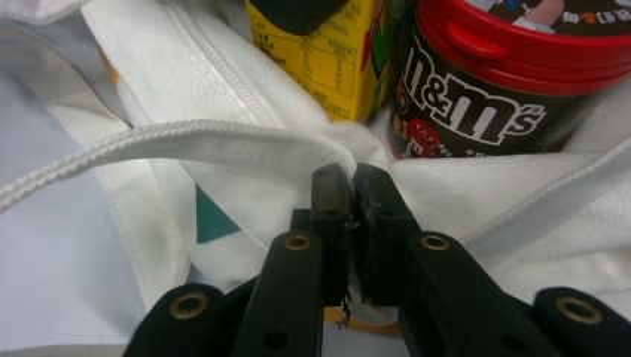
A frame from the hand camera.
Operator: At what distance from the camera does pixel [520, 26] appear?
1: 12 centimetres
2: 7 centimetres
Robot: 2
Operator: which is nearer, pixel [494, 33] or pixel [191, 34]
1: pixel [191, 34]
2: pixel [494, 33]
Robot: 2
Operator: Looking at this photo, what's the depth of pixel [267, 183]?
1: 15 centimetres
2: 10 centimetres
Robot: 2
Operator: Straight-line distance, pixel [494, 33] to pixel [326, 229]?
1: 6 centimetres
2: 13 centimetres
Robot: 1
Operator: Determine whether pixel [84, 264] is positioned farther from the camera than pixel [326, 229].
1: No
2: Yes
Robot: 2
